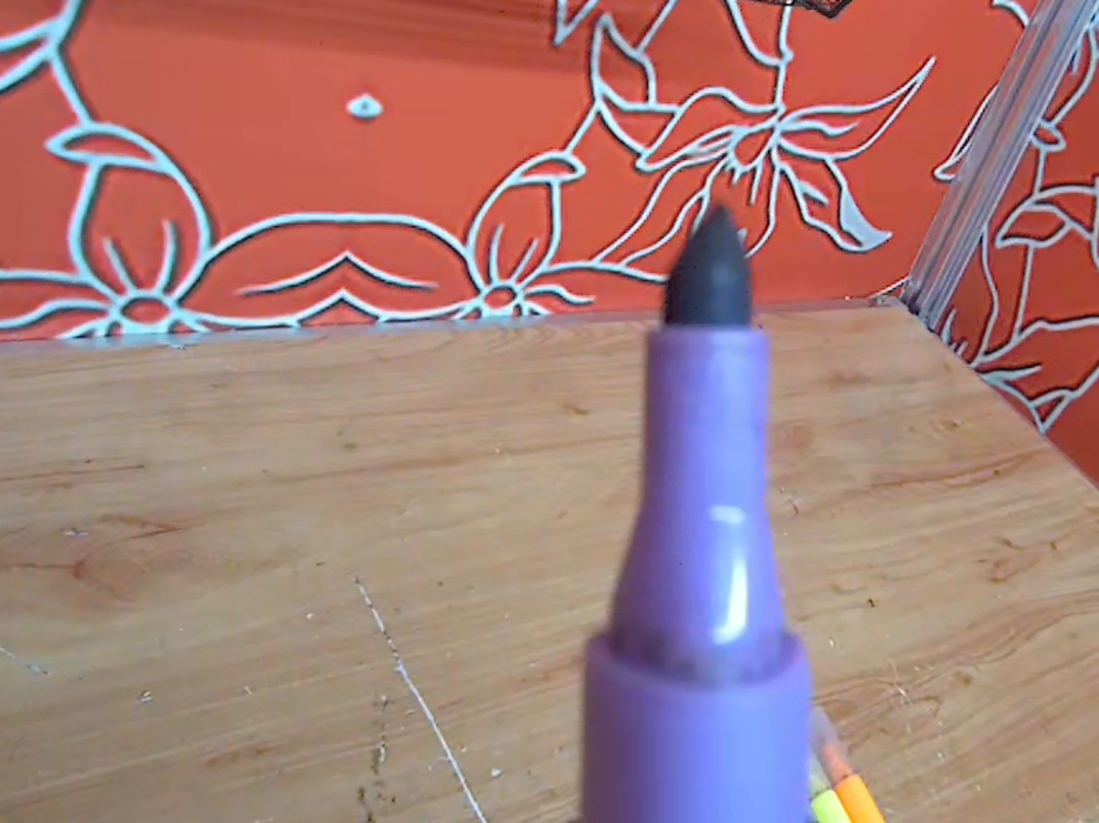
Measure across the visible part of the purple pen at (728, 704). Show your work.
True size ≈ 1.4 cm
Endpoints: (584, 702), (809, 706)
Size in pixels = √((809 - 584)² + (706 - 702)²) = 225 px
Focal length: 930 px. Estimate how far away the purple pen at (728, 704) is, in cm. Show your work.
Distance from the camera = focal length × true size / size in pixels = 930 × 1.4 / 225 = 5.8 cm
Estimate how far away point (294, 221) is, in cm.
58.3
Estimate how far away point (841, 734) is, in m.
0.47
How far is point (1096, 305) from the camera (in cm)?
81.5
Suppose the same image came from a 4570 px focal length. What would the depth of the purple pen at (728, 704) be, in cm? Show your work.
Distance from the camera = focal length × true size / size in pixels = 4570 × 1.4 / 225 = 28.4 cm
